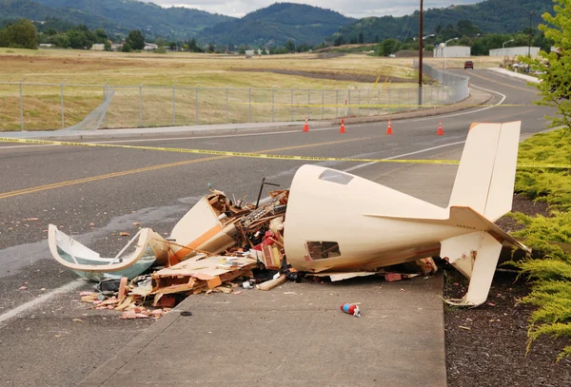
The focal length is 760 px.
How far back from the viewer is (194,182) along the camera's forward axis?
15.6 meters

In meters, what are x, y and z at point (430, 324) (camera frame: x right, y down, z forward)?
(1.18, 1.07, 6.21)

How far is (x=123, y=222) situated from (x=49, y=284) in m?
3.20

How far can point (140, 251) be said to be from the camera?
25.5ft

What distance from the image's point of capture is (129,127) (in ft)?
109

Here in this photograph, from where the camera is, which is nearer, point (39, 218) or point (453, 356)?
point (453, 356)

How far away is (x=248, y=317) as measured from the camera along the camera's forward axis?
6.64 metres

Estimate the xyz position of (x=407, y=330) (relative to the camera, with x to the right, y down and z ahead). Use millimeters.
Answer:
(985, 1104, 6141)

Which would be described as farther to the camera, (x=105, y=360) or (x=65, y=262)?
(x=65, y=262)

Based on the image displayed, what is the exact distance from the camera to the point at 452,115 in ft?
147

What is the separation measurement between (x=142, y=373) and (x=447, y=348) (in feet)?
7.42

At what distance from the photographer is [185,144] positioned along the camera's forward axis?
2523 centimetres

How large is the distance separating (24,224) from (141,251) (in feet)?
13.2

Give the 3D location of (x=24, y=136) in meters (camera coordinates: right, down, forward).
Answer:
(-9.12, -1.99, 26.61)

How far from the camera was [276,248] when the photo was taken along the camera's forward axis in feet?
26.5

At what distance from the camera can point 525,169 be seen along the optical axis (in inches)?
518

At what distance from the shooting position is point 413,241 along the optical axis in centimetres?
713

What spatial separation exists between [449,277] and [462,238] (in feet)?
2.91

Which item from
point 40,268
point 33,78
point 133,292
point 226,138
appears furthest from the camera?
point 33,78

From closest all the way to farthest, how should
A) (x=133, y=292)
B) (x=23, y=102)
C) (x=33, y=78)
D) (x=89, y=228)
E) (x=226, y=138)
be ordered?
(x=133, y=292) → (x=89, y=228) → (x=226, y=138) → (x=23, y=102) → (x=33, y=78)

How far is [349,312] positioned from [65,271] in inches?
146

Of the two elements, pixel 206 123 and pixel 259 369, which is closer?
pixel 259 369

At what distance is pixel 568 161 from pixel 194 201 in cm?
661
